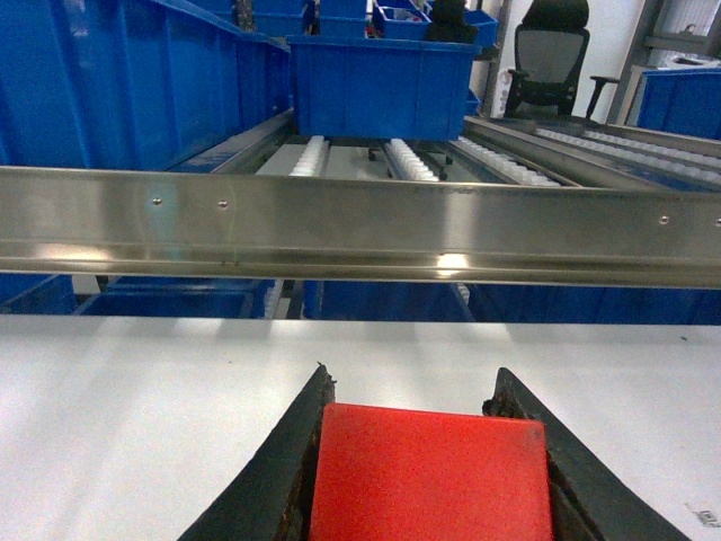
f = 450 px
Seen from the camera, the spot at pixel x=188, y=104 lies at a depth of 53.0 cm.
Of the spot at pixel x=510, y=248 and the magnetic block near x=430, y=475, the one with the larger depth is the spot at pixel x=510, y=248.
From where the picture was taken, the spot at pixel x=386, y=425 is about 7.1 cm away.
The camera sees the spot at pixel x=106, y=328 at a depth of 47.9 cm.
